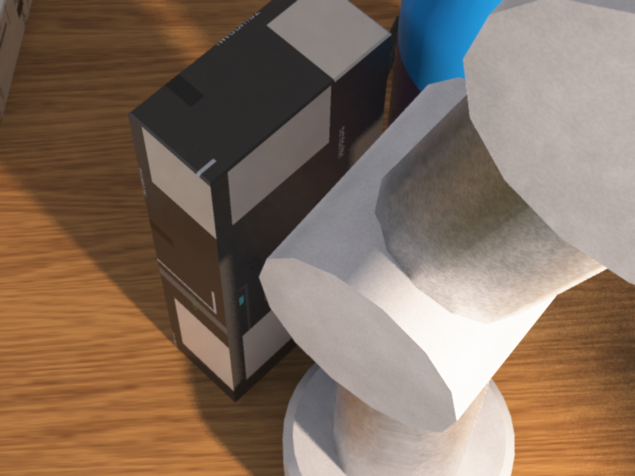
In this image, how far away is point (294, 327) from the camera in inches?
15.53

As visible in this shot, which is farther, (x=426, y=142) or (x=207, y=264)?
(x=207, y=264)

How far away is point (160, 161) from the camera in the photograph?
423 millimetres

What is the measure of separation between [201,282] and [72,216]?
14.7cm

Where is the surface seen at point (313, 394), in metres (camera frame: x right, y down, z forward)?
(-0.001, 0.063, 0.530)

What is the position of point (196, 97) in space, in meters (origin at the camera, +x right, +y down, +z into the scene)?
(-0.038, -0.045, 0.419)

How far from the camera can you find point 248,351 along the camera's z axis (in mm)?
533

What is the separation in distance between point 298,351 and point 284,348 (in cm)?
1.2

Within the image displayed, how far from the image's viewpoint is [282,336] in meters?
0.55

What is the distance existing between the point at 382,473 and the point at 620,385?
0.14m

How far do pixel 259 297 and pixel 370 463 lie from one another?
7.5 cm

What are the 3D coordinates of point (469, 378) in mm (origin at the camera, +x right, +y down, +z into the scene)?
(41, 38, 356)

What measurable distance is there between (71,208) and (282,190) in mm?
190

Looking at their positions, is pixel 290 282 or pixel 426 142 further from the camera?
pixel 290 282

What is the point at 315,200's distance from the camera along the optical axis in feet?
1.57

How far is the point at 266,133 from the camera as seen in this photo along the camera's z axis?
16.25 inches

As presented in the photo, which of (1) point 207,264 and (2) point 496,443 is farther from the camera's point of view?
(2) point 496,443

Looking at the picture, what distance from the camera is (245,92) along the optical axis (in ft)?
1.38

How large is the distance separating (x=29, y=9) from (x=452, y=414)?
38.7 centimetres

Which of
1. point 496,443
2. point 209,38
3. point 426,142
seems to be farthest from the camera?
point 209,38

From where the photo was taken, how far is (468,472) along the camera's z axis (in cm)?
51.5

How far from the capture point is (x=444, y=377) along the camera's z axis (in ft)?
1.14

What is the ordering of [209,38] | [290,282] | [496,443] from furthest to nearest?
1. [209,38]
2. [496,443]
3. [290,282]
